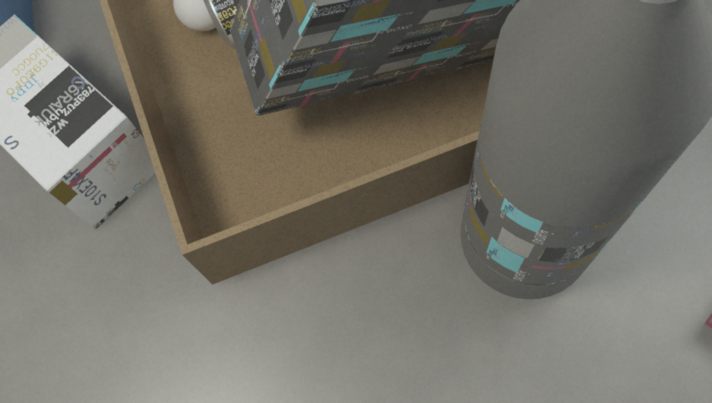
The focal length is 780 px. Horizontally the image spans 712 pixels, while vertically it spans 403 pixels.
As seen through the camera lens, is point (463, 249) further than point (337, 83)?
Yes

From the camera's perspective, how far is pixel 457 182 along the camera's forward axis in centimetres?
53.0

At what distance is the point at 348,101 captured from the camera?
1.856 feet

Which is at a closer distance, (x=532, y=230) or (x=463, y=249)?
(x=532, y=230)

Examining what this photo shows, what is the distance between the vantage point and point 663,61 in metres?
0.26

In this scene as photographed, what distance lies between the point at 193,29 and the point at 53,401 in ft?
0.92

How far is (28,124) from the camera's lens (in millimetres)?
489

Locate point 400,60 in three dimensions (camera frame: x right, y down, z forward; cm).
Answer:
(2.7, -8.6, 47.5)

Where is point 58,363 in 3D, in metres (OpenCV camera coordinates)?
(-0.198, 0.108, 0.518)

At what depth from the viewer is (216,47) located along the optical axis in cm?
58.8

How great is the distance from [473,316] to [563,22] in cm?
27.4

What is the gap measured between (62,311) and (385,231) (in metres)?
0.23

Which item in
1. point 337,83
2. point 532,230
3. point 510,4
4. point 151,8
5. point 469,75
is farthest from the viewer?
point 151,8

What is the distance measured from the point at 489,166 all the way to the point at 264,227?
0.520 ft

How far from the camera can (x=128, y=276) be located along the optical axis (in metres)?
0.54

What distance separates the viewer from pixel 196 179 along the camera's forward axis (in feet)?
1.81

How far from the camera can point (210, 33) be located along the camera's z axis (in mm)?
593
